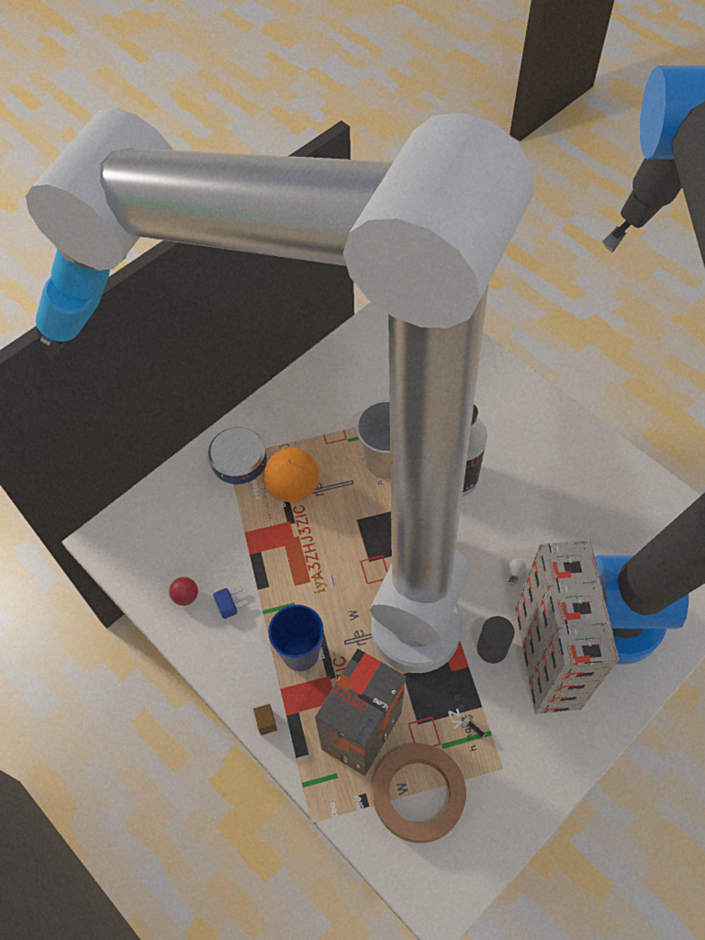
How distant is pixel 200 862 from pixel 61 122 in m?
2.115

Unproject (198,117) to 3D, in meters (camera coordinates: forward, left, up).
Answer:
(2.720, 0.457, 1.049)

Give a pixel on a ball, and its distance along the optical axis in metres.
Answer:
(184,591), 1.249 metres

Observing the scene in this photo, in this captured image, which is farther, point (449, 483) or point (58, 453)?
point (58, 453)

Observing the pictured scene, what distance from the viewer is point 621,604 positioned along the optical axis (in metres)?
1.116

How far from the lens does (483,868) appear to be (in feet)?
3.626

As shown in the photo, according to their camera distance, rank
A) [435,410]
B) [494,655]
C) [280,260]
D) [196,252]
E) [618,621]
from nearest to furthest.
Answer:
[435,410]
[618,621]
[494,655]
[196,252]
[280,260]

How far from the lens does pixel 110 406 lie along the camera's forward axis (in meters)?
1.453

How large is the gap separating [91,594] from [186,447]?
0.541 meters

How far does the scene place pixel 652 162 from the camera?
1028 mm

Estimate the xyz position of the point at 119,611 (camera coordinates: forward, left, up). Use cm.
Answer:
(192.8, 49.0, -29.9)

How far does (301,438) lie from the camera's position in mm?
1411

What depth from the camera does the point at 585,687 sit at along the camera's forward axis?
3.614 ft

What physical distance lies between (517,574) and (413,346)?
681 millimetres

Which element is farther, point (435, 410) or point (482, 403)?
point (482, 403)

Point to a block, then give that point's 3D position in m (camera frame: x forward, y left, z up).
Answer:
(265, 719), at (1.166, 0.110, -0.317)

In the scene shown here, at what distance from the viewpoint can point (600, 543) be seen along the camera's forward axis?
1314 mm

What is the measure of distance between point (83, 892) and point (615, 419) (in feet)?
4.910

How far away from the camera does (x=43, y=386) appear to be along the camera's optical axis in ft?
4.302
